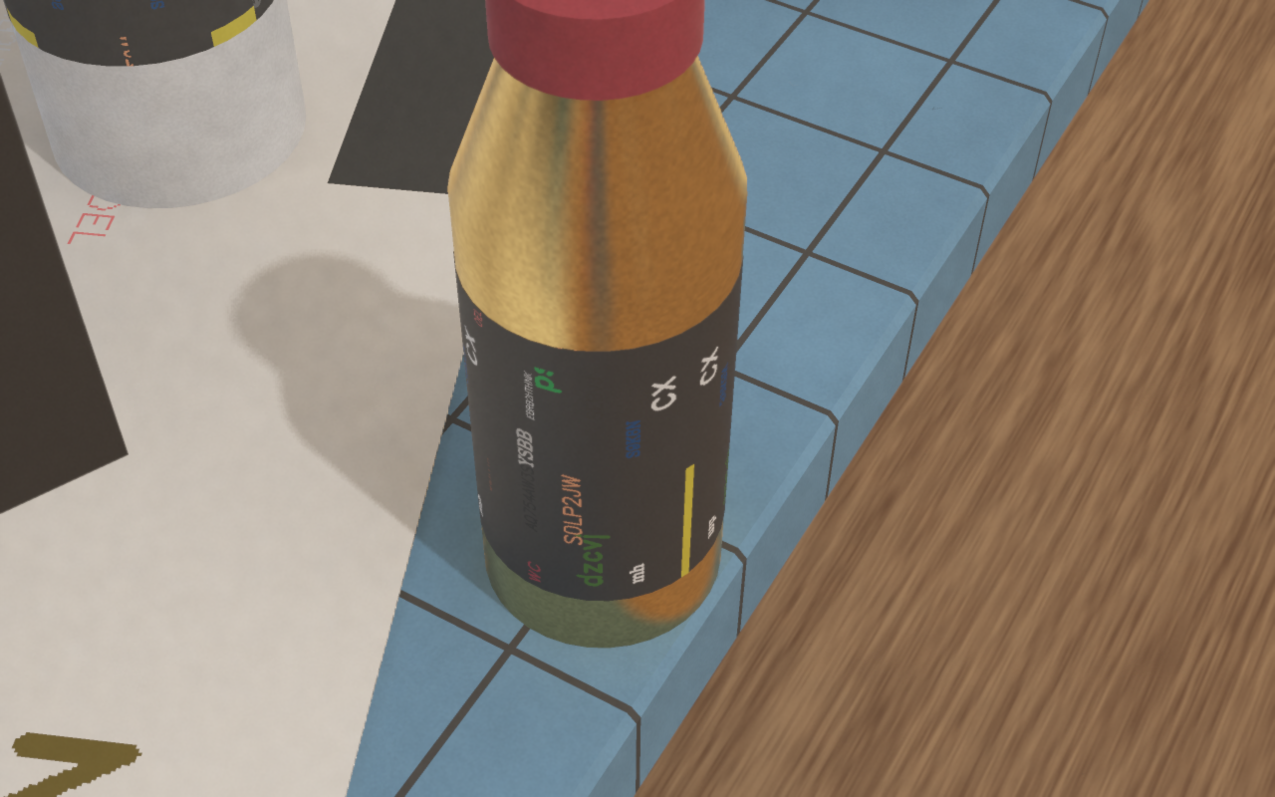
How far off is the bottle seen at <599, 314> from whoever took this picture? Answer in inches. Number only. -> 9.7
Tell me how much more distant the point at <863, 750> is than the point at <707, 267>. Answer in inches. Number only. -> 35.2
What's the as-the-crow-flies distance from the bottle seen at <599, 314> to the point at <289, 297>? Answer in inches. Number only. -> 5.6
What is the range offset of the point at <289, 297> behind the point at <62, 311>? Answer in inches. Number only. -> 8.2
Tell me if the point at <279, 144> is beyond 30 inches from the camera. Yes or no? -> No.
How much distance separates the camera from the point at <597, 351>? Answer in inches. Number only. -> 9.9
